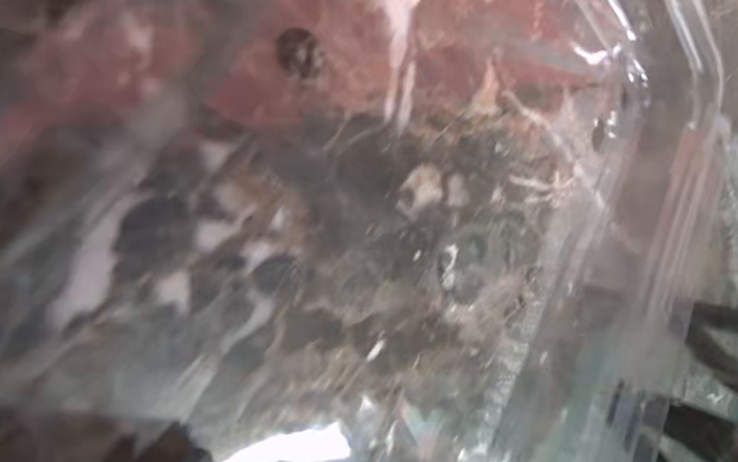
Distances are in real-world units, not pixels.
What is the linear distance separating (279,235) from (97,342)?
1.33 inches

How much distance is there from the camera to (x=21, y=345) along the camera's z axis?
0.086m

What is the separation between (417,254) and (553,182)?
7.3 cm

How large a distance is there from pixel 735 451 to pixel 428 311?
0.256 feet

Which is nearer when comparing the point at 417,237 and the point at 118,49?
the point at 118,49

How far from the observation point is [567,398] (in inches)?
8.44

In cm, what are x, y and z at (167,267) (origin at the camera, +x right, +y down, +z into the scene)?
(-3.3, 0.5, 9.7)

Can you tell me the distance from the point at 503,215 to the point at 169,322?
0.101 m

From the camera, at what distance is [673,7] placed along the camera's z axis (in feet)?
0.792

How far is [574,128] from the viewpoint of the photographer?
18.7cm

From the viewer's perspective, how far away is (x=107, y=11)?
0.277ft

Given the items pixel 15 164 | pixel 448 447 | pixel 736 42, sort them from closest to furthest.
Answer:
pixel 15 164 < pixel 448 447 < pixel 736 42

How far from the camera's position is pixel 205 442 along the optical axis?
0.108m

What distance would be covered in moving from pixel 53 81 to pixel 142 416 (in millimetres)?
53

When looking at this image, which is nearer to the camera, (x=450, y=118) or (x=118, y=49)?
(x=118, y=49)

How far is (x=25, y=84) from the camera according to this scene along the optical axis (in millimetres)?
80

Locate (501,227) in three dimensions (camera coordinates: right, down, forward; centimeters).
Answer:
(4.3, -0.1, 16.2)

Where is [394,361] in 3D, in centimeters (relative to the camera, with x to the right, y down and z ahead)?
(0.8, 3.1, 13.9)

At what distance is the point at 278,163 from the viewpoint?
4.22 inches

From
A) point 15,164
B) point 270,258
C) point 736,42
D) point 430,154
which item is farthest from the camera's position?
point 736,42

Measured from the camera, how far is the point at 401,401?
5.63 inches

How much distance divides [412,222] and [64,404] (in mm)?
77

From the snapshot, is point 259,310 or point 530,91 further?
point 530,91
